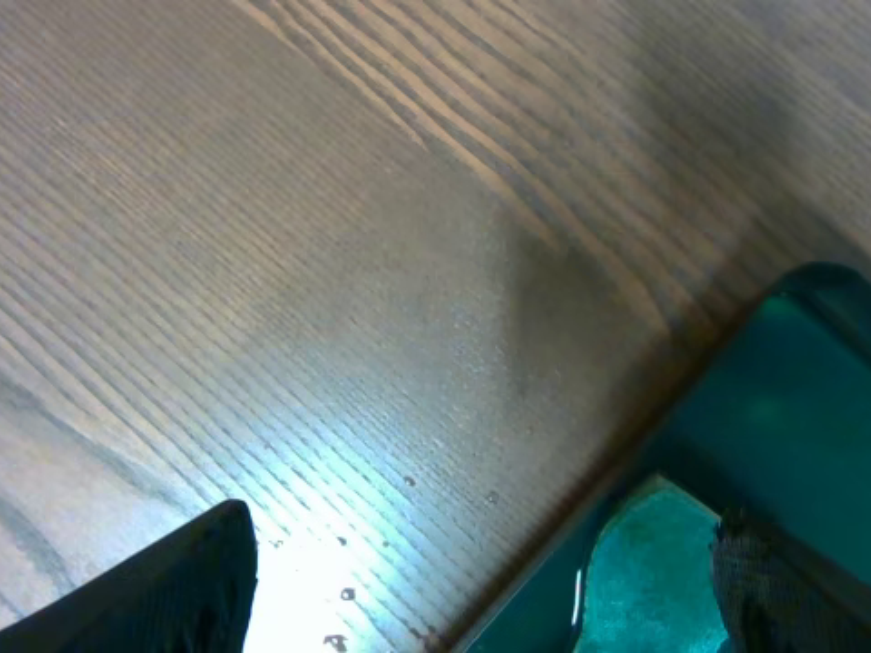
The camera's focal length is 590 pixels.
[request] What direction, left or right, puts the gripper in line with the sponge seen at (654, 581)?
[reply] Right.
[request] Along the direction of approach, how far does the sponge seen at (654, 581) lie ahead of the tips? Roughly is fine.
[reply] Roughly 3 inches.
